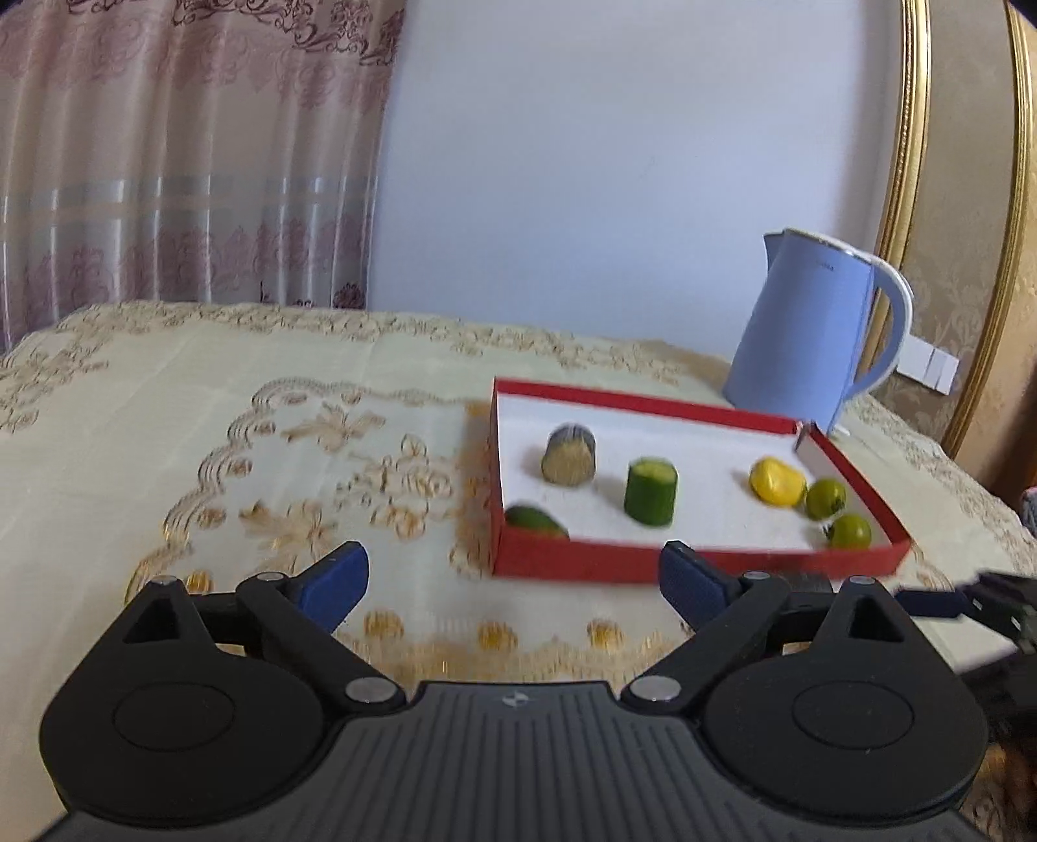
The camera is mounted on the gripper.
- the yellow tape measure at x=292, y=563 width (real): not found
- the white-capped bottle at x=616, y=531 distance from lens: not visible
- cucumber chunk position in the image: x=650, y=491
